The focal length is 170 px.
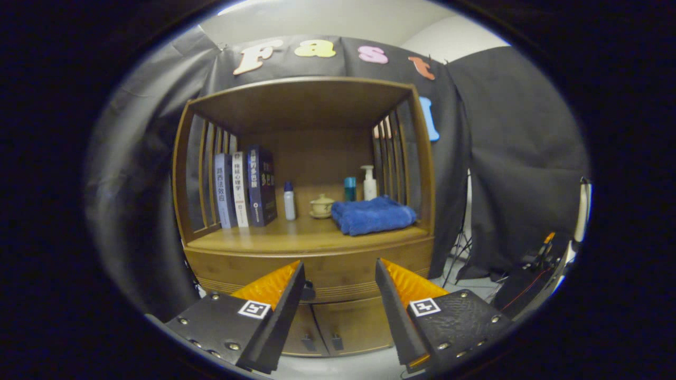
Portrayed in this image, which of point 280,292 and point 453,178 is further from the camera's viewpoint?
point 453,178

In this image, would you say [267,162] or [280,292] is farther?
[267,162]

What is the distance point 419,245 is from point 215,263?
415 millimetres

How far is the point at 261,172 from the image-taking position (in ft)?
1.512

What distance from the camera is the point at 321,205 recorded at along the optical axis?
52.0cm

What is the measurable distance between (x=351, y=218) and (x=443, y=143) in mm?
735

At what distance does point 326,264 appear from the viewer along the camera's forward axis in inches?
10.98

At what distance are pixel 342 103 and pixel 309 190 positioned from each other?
0.365 meters

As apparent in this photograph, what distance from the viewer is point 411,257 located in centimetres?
30.5

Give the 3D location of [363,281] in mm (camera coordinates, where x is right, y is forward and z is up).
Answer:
(40, 293, -186)

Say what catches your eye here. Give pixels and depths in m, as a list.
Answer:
- closed drawer (317, 268): 0.277 m
- blue towel (372, 215): 0.355 m
- countertop (295, 237): 0.358 m

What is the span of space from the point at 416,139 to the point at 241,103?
1.393ft

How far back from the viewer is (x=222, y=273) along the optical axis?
258mm

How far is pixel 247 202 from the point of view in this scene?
45.2 cm

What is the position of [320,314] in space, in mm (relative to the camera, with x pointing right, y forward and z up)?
(-44, 273, -277)

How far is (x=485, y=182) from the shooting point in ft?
2.351

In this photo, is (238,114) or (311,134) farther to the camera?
(311,134)

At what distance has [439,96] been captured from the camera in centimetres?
73.9
